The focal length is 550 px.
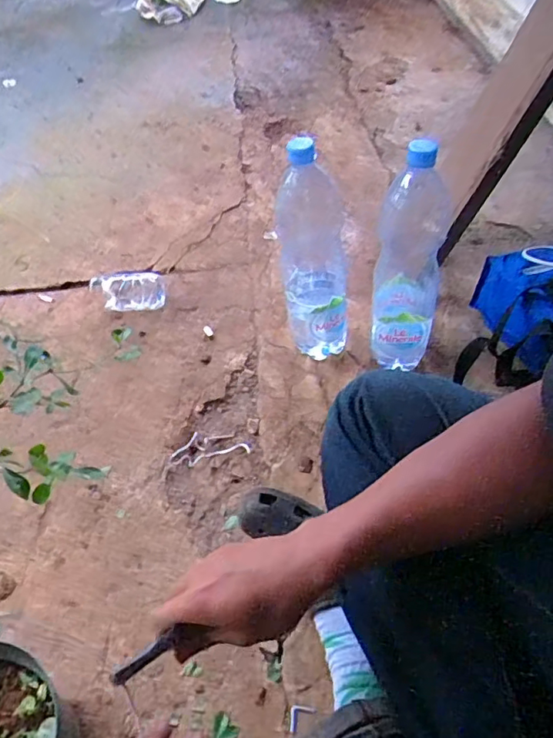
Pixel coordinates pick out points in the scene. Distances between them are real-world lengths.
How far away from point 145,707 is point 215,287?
0.669 m

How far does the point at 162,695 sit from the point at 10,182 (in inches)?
48.78

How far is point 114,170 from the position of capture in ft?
4.413

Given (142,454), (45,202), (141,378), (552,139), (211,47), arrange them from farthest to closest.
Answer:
(211,47) → (45,202) → (552,139) → (141,378) → (142,454)

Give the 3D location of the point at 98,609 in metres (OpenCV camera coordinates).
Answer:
(-0.212, 0.288, 0.656)

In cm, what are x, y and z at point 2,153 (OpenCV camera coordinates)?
(-72.5, -57.0, 145.4)

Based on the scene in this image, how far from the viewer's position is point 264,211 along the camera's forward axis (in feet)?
3.873

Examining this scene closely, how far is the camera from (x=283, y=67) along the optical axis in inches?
65.36

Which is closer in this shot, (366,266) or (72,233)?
(366,266)

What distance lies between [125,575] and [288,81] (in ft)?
4.733

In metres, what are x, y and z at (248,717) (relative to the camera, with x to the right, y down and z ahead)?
(-0.029, 0.362, 0.570)

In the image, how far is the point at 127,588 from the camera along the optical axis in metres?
0.669

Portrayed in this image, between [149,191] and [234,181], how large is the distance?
197 mm

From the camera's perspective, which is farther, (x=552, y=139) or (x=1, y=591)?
(x=552, y=139)

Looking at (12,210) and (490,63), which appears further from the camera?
(490,63)

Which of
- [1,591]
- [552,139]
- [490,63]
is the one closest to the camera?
[1,591]

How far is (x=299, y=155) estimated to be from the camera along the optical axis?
648mm

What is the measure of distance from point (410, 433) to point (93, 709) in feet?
1.462

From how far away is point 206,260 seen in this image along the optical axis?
106.1cm

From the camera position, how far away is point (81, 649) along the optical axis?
0.626 meters

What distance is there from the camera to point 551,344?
2.366 ft

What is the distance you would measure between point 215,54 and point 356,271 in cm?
113.1

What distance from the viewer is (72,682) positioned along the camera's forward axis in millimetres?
600
